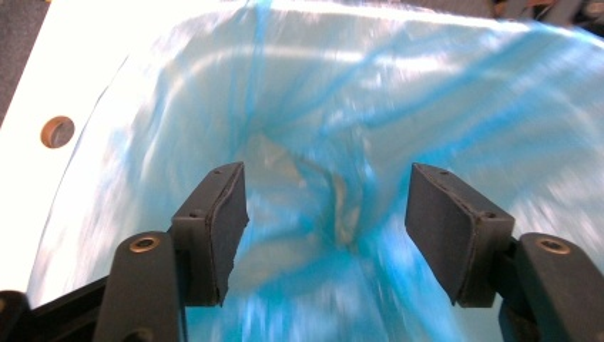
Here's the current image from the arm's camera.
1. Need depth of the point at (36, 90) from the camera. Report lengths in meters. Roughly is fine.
Approximately 0.45 meters
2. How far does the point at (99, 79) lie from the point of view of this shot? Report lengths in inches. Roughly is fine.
Approximately 18 inches
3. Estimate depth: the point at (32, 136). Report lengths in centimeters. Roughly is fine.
Approximately 43 centimeters
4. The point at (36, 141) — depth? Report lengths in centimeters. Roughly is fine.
Approximately 43 centimeters
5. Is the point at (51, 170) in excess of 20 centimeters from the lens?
Yes
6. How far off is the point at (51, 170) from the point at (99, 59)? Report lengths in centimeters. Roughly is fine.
Approximately 17 centimeters
